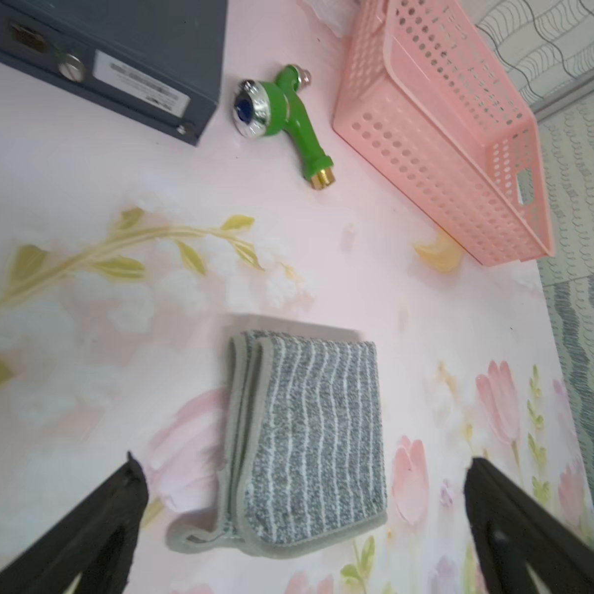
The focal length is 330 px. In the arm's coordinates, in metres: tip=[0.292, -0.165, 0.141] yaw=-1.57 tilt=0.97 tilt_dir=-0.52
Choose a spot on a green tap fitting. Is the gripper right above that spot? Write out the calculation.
Green tap fitting: at (267, 106)
Spot straight below the gripper: (176, 443)
Offset right in the image: about 0.028 m
Offset up in the image: about 0.219 m
Image right, in the arm's axes = (cos(yaw), sin(yaw)) = (cos(-1.57), sin(-1.57)) = (0.001, -1.000)
Image up, in the arm's axes = (-sin(yaw), cos(yaw)) = (1.000, 0.001)
Move = offset right * image right + offset up * image up = 0.028 * (0.001, -1.000) + 0.219 * (1.000, 0.001) = (0.219, -0.028) m
Target = tip + move = (0.292, -0.165) + (0.219, -0.028) = (0.511, -0.193) m
Distance to move = sqrt(0.219^2 + (-0.028)^2) = 0.221 m
Lined up (within 0.02 m)? 0.221 >= 0.02, so no
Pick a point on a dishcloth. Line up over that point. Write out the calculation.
Dishcloth: at (300, 475)
Spot straight below the gripper: (176, 443)
Offset right in the image: about 0.078 m
Offset up in the image: about -0.021 m
Image right, in the arm's axes = (cos(yaw), sin(yaw)) = (cos(-1.57), sin(-1.57)) = (0.001, -1.000)
Image up, in the arm's axes = (-sin(yaw), cos(yaw)) = (1.000, 0.001)
Move = offset right * image right + offset up * image up = 0.078 * (0.001, -1.000) + (-0.021) * (1.000, 0.001) = (-0.021, -0.078) m
Target = tip + move = (0.292, -0.165) + (-0.021, -0.078) = (0.271, -0.243) m
Distance to move = sqrt((-0.021)^2 + (-0.078)^2) = 0.081 m
Already lined up (within 0.02 m)? 0.081 >= 0.02, so no
